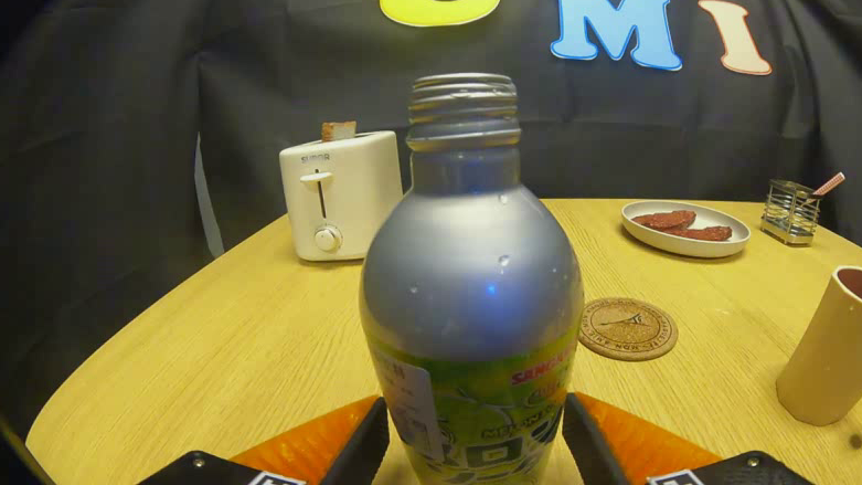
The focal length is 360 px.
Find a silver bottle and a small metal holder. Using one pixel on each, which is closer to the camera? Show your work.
Silver bottle: pixel (470, 281), depth ≈ 8.1 cm
Small metal holder: pixel (779, 211), depth ≈ 49.7 cm
Compare the depths: 8.1 < 49.7
Closer: silver bottle
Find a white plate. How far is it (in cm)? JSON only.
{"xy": [711, 217], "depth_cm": 49.5}
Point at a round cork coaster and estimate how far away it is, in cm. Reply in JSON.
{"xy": [627, 327], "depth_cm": 26.5}
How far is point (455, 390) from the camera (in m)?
0.087
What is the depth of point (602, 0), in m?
0.602
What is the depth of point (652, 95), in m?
0.694
